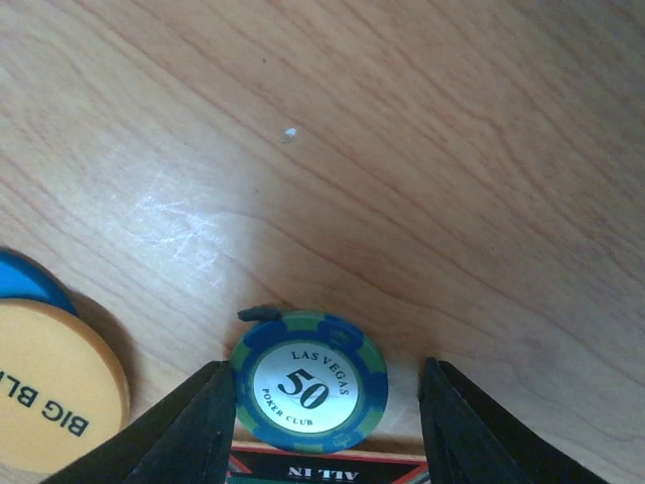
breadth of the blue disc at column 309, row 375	37 millimeters.
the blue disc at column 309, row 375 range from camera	94 millimeters.
